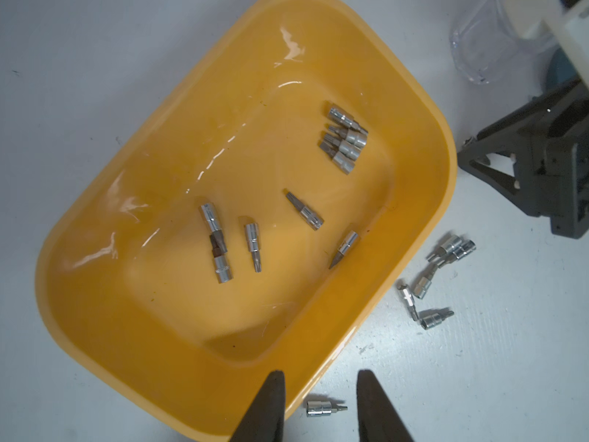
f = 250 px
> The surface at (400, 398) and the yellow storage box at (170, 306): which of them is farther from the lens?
The surface at (400, 398), by depth.
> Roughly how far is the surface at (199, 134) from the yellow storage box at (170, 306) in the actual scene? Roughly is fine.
Best guess: 13 centimetres.
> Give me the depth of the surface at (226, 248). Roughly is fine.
20 centimetres.
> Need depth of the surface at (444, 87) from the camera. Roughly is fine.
It's 24 centimetres away.
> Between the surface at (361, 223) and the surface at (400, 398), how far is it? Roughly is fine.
Looks like 16 centimetres.
